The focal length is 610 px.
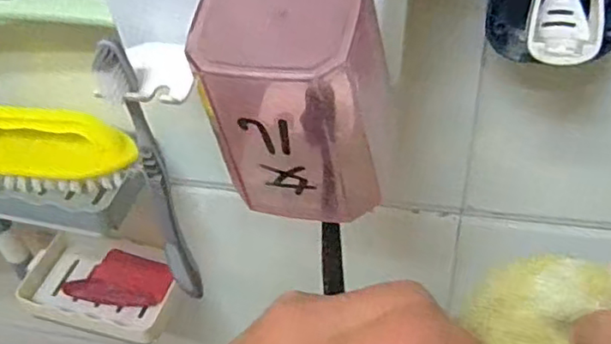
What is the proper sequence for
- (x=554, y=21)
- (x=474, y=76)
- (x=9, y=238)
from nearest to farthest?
1. (x=554, y=21)
2. (x=474, y=76)
3. (x=9, y=238)

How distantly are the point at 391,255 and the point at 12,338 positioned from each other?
2.635ft

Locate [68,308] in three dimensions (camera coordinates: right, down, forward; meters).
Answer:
(-0.204, 0.118, 0.524)

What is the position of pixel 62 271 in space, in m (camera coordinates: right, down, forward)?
(-0.223, 0.092, 0.559)

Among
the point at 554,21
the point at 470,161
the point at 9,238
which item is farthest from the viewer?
the point at 9,238

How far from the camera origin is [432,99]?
380 millimetres

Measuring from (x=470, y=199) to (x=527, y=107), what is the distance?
8.7 cm

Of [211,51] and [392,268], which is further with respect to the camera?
[392,268]

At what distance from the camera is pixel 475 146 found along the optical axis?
15.85 inches

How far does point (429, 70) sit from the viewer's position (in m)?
0.36

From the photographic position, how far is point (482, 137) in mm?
397

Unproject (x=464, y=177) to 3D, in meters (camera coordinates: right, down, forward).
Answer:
(0.110, 0.004, 0.422)

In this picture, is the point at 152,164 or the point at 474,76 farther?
the point at 474,76

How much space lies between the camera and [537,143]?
1.293ft

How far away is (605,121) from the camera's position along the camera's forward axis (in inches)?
14.65

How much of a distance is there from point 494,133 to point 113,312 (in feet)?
1.16

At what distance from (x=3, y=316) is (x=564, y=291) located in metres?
1.00

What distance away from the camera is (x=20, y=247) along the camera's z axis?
1.810 ft

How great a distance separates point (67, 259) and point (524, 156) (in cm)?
41.2

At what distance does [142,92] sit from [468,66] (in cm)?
19.2

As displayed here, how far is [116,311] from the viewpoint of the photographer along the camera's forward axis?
530 millimetres

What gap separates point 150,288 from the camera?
0.53 metres
